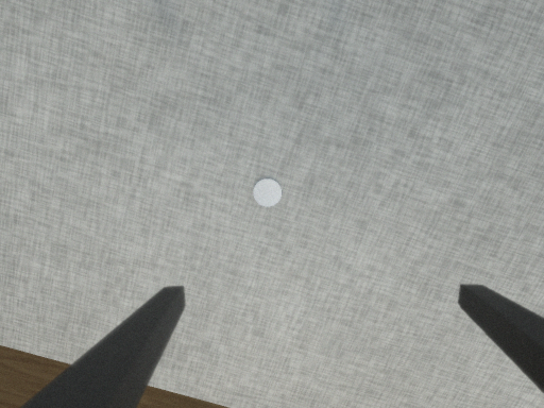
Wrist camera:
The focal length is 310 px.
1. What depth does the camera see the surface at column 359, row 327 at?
22.0 centimeters.
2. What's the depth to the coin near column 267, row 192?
19.6 centimeters.
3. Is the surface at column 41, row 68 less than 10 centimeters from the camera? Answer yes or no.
No.
